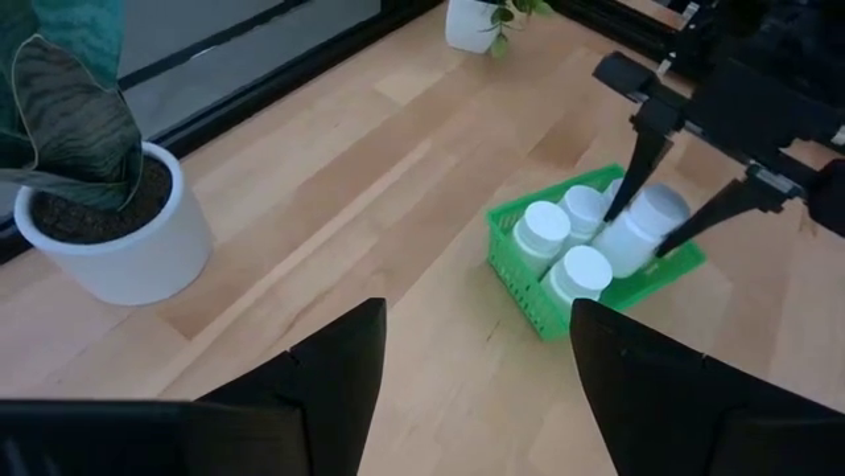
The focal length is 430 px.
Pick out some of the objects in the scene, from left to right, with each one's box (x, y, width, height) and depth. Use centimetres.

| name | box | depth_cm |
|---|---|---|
| green leafy plant | [0, 0, 143, 210] | 18.5 |
| white plant pot | [15, 143, 198, 162] | 28.5 |
| white plant pot | [446, 0, 52, 54] | 51.5 |
| green plastic basket | [487, 164, 219, 176] | 32.3 |

